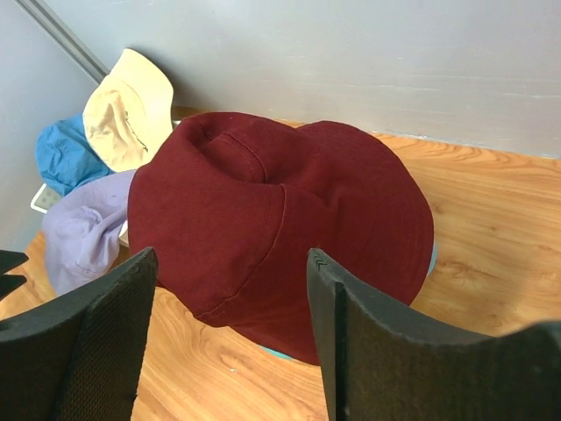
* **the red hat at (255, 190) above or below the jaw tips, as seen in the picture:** above
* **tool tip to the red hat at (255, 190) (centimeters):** 7.2
